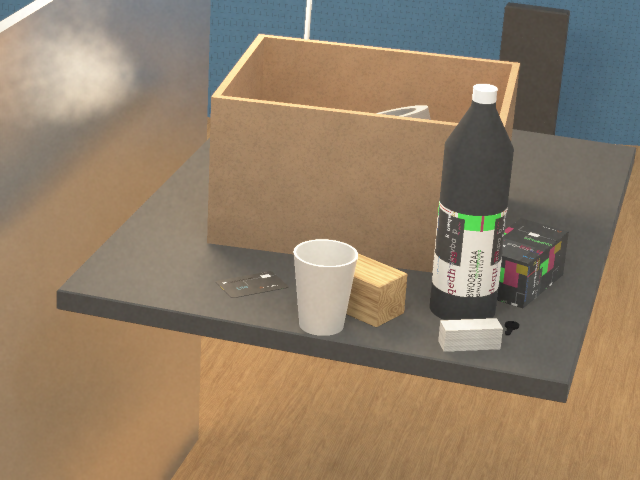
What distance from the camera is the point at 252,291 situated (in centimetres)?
214.7

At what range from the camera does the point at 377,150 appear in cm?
217.5

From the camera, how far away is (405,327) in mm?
2079

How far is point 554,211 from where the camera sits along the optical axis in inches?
96.61

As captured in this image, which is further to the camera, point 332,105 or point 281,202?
point 332,105

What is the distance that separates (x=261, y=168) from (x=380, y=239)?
19.2cm

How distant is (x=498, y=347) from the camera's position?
203.8 centimetres

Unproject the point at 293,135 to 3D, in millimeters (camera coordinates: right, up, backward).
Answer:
(-36, 143, -2189)

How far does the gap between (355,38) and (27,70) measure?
2.706 metres

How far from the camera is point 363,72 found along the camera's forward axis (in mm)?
2440

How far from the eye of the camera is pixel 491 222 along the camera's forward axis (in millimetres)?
2041

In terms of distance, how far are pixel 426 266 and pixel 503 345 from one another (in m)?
0.224

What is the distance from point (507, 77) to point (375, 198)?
0.340 meters

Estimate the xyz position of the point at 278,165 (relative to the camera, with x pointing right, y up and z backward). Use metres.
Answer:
(-0.057, 0.103, -2.211)

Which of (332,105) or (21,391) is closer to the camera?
(21,391)

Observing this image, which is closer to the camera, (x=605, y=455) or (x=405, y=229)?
(x=405, y=229)

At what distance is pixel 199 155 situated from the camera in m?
2.581
